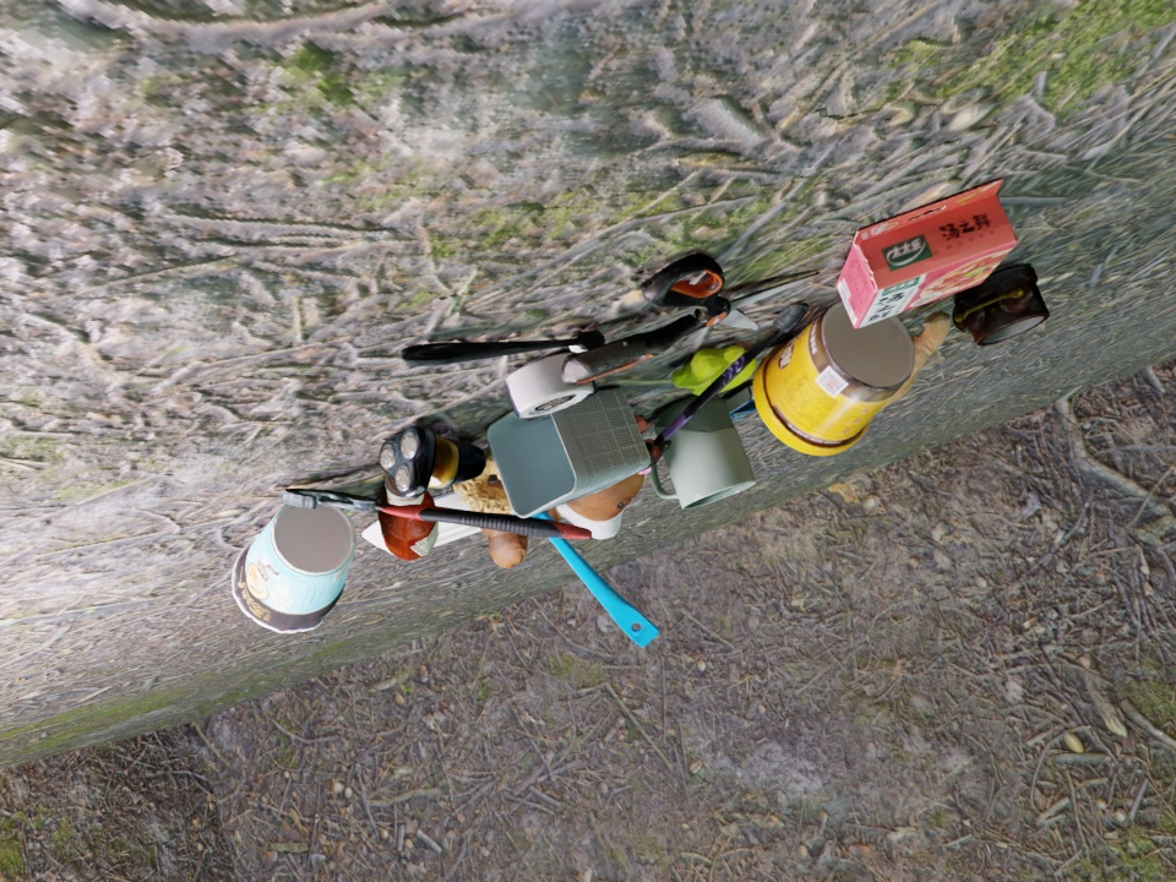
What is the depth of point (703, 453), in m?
1.166
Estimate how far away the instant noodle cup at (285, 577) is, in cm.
106.1
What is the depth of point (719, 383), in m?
0.981
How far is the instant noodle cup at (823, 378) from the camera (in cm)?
102.8
